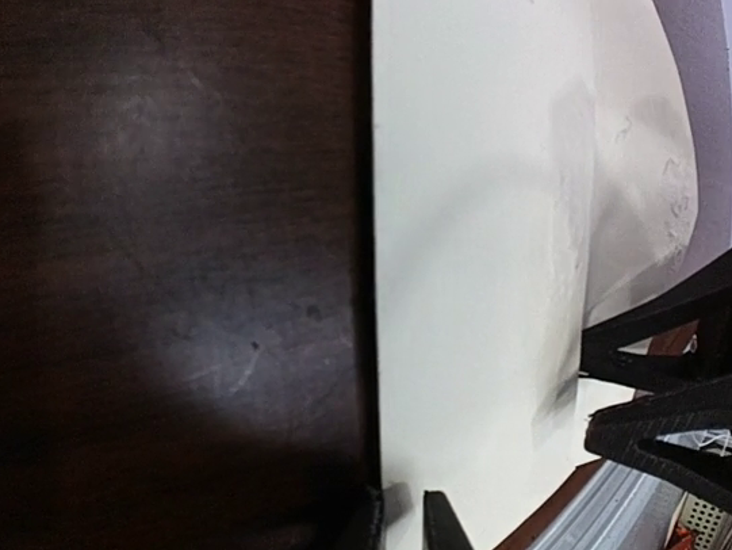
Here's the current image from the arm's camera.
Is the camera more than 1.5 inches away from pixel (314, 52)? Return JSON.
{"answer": true}
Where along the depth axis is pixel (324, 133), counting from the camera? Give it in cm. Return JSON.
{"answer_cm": 7.5}
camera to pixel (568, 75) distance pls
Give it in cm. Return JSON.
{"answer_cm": 12.2}
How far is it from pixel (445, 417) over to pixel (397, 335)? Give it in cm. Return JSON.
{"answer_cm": 2.9}
